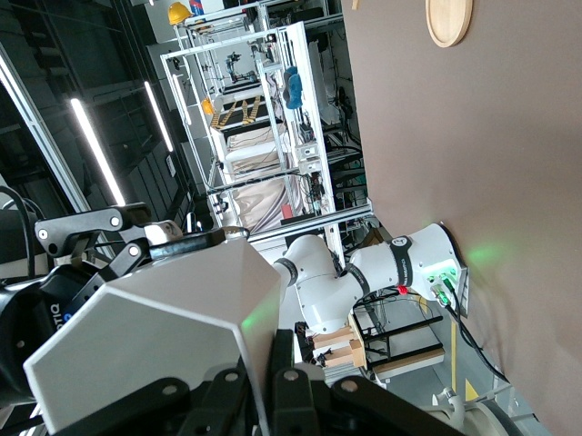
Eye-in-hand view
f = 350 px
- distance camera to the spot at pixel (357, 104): 56.5 inches
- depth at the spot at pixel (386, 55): 40.0 inches
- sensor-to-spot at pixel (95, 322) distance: 5.4 inches
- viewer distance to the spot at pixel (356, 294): 33.6 inches
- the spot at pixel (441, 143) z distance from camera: 32.5 inches
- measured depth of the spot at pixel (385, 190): 53.9 inches
